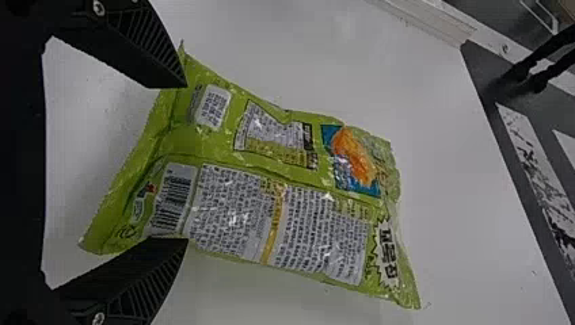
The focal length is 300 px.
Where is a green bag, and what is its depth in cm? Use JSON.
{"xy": [271, 190], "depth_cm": 20.2}
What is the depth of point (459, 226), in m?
0.34
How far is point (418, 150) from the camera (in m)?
0.38
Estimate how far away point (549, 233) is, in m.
1.79
